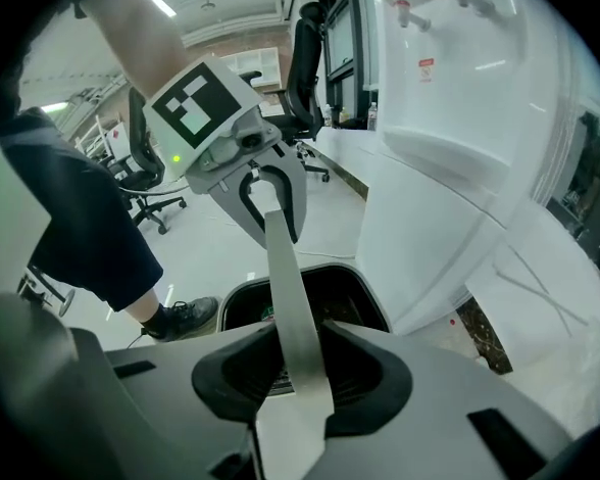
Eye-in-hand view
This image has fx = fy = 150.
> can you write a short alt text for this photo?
two grippers hold a long pale strip above a black bin in a bright white room.
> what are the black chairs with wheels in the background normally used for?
they're normally used for sitting at a desk and rolling around while working.
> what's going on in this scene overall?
a gripper in the foreground and another one facing it are both holding a long, flat, pale strip over a black bin. someone in dark shorts and dark shoes is standing on the left, with office chairs behind. on the right there's a glossy white water dispenser or similar fixture with spouts at the top.
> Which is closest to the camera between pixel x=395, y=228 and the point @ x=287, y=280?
the point @ x=287, y=280
